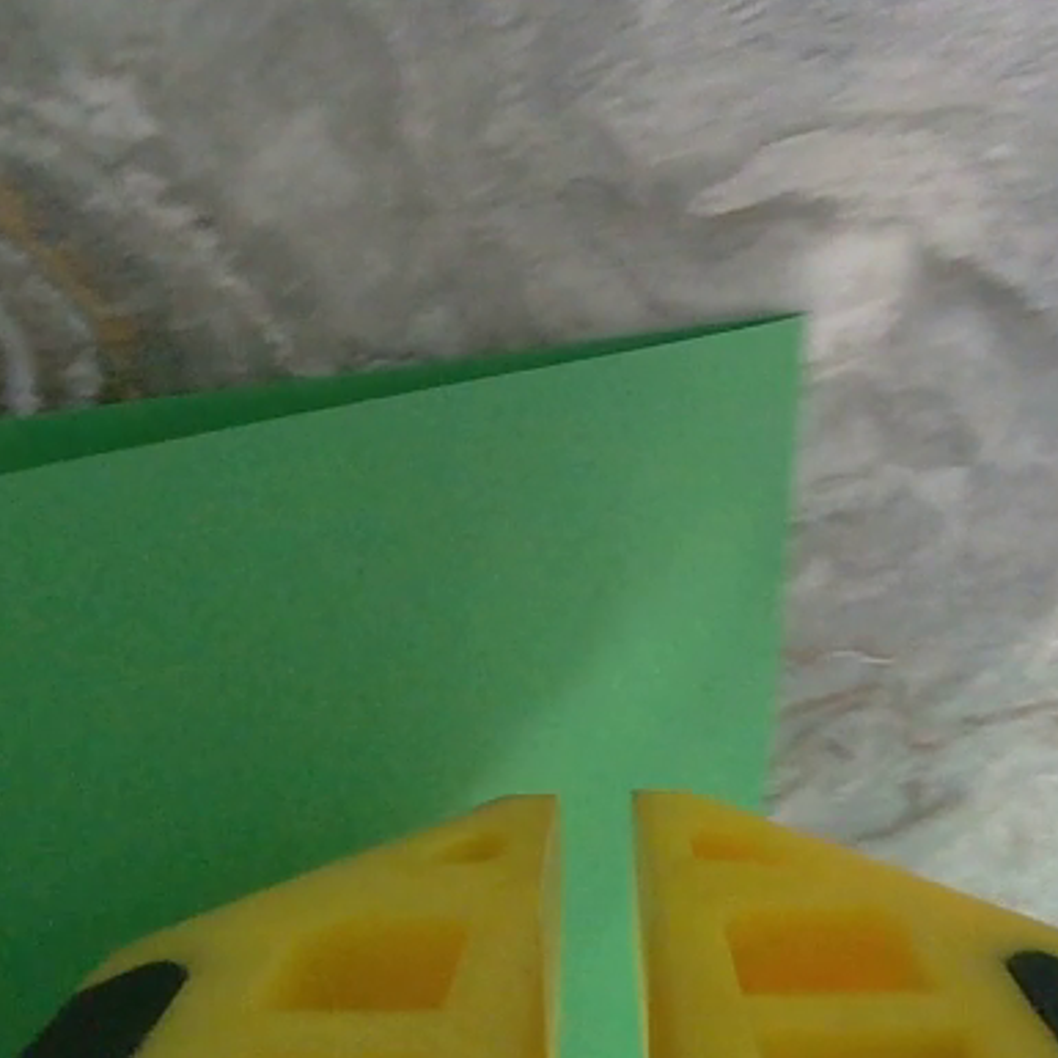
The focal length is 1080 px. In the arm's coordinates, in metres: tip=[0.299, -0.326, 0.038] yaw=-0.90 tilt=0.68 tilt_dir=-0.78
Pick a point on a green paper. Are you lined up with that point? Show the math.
Green paper: pixel (111, 669)
Going straight down, the gripper lands at: (465, 739)
Offset right in the image ≈ -0.031 m
Offset up in the image ≈ 0.021 m
Image right, in the arm's axes = (cos(yaw), sin(yaw)) = (cos(-0.90), sin(-0.90)) = (0.622, -0.783)
Image up, in the arm's axes = (-sin(yaw), cos(yaw)) = (0.783, 0.622)
Move = offset right · image right + offset up · image up = -0.031 · (0.622, -0.783) + 0.021 · (0.783, 0.622) = (-0.003, 0.037) m
New position = tip + move = (0.299, -0.326) + (-0.003, 0.037) = (0.296, -0.289) m
Length of the move = √((-0.003)² + 0.037²) = 0.037 m
Lined up (within 0.02 m)? 0.037 ≥ 0.02, so no
